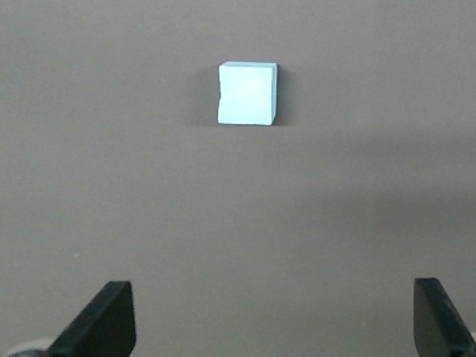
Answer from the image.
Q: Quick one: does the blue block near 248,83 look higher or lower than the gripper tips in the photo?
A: higher
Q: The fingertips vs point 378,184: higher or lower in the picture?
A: lower
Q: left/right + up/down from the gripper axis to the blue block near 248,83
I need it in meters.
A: left by 0.052, up by 0.080
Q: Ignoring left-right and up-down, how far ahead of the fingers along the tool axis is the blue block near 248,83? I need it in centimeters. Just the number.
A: 35.6
